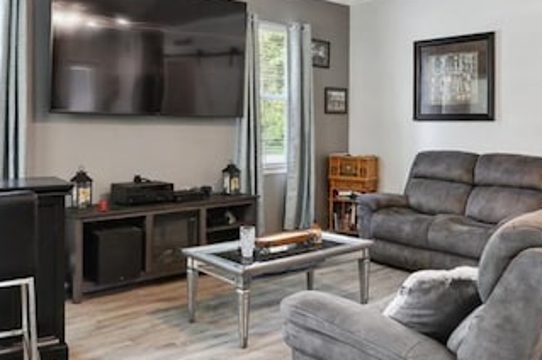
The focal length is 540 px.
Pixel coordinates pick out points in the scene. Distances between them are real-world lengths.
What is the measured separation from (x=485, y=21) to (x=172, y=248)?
146 inches

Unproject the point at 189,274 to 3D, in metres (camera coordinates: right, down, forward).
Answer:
(-0.55, 0.61, 3.63)

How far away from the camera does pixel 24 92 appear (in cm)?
381

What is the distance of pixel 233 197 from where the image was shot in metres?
4.96

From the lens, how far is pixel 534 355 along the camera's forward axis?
1761mm

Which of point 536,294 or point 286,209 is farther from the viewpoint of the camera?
point 286,209

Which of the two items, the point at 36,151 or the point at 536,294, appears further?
the point at 36,151

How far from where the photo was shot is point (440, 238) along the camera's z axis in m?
4.71

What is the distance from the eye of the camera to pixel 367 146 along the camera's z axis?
6.46 metres

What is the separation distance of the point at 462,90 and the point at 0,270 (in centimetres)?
473

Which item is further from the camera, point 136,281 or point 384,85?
point 384,85

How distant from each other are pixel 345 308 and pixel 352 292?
228 centimetres

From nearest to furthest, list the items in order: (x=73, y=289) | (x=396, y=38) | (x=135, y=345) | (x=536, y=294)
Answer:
(x=536, y=294) < (x=135, y=345) < (x=73, y=289) < (x=396, y=38)

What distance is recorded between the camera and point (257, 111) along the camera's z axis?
17.9ft

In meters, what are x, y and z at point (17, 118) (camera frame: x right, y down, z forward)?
(-1.86, -0.45, 3.79)

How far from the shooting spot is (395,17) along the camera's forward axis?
20.1ft

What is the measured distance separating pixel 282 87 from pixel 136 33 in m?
1.92

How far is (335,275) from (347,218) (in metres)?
1.35

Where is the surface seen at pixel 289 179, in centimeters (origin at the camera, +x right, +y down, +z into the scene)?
(18, -3, 578)

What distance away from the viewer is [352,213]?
6.13 m

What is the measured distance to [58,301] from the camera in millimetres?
2934

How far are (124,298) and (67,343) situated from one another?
104 centimetres

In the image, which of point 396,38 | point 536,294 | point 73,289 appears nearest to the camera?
point 536,294
